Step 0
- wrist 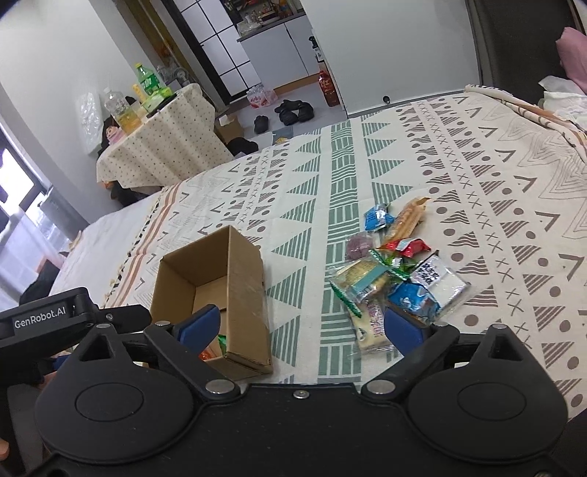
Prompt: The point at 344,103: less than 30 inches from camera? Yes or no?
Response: no

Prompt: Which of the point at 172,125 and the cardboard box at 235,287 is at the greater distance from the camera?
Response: the point at 172,125

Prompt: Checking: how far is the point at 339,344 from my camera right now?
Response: 12.4 inches

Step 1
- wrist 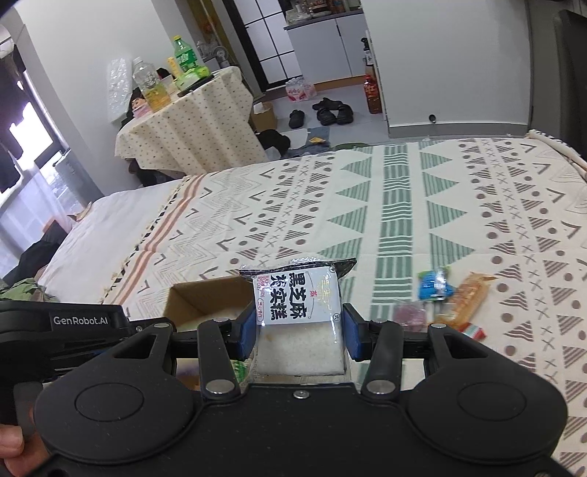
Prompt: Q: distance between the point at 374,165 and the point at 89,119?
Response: 66.7 inches

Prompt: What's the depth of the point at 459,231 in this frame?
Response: 14.8 inches

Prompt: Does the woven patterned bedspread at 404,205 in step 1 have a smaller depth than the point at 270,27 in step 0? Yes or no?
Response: yes

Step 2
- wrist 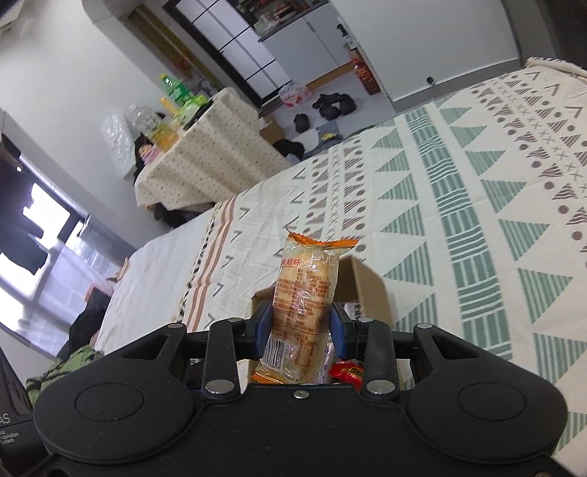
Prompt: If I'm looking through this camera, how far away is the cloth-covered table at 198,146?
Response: 33.2 inches

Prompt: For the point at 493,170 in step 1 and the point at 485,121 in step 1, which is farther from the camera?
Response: the point at 485,121 in step 1

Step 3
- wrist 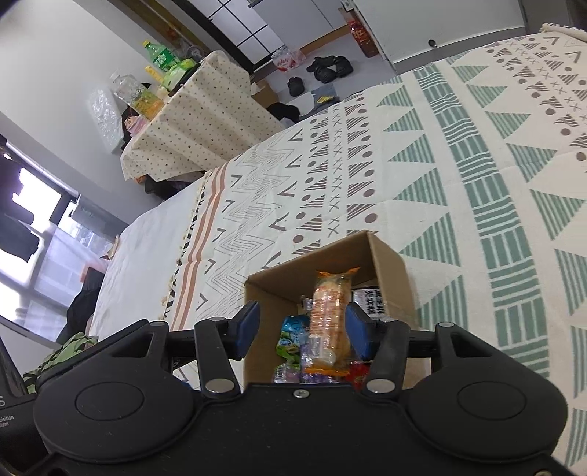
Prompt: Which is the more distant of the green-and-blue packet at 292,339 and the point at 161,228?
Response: the point at 161,228

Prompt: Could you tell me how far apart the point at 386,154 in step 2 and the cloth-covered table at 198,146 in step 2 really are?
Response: 24.6 inches

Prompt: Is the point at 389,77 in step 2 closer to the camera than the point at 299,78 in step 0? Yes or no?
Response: yes

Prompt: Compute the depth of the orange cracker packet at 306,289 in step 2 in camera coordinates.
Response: 5.2 inches

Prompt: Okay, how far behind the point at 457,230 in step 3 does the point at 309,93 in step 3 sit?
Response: 54.5 inches

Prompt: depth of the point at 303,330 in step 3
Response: 11.1 inches

